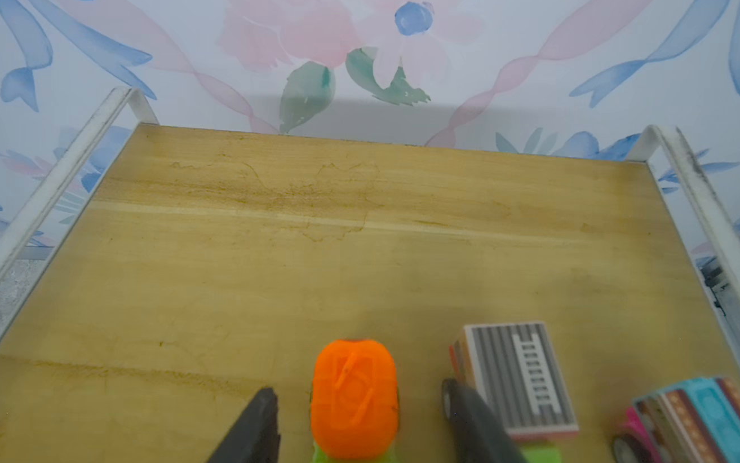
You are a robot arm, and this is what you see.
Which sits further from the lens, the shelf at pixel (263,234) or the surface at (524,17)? The surface at (524,17)
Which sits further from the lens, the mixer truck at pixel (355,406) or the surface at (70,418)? The surface at (70,418)
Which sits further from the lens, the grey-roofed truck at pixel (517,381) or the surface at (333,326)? The surface at (333,326)
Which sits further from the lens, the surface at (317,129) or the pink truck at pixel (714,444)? The surface at (317,129)
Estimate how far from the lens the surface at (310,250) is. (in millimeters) 177 millimeters
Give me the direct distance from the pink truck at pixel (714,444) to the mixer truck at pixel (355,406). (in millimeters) 98 millimeters
